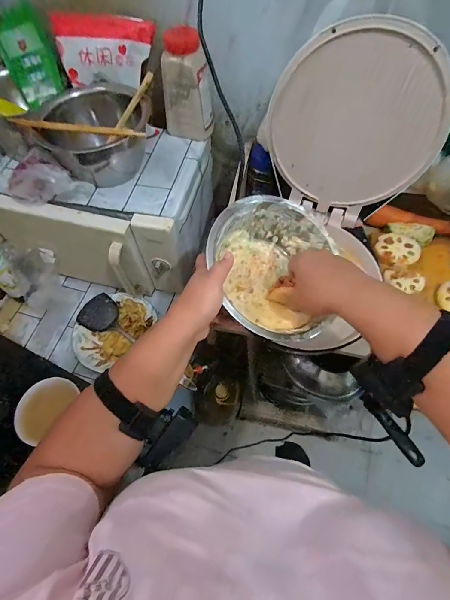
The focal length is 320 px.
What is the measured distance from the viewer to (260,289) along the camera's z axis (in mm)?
488

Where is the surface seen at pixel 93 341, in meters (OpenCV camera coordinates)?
(-0.302, 0.096, 0.743)

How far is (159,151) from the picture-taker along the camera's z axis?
27.68 inches

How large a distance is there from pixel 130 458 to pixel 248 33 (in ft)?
2.363

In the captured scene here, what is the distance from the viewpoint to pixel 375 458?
1.235 m

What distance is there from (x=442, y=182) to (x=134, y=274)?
0.615 metres

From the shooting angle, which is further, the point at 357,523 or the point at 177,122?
the point at 177,122

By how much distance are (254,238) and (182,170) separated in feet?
0.854

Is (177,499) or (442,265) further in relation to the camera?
(442,265)

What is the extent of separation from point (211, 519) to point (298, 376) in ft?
2.089

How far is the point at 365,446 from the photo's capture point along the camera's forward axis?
1.275 meters

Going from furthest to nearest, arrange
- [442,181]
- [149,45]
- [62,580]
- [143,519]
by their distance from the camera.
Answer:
[149,45] → [442,181] → [143,519] → [62,580]

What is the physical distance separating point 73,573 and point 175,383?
0.656ft

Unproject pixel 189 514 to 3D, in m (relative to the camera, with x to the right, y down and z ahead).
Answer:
(-0.032, 0.196, 0.294)

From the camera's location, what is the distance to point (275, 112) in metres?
0.544

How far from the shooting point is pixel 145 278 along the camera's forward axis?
28.86 inches

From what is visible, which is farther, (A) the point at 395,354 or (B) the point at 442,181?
(B) the point at 442,181

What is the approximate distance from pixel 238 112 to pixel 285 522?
2.422 ft

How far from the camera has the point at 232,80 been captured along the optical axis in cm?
66.0

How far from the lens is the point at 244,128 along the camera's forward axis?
72.8cm

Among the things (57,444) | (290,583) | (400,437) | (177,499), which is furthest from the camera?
(400,437)

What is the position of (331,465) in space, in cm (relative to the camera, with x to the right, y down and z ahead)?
(43.5, 67.9, 132.4)

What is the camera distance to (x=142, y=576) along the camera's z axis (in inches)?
8.59
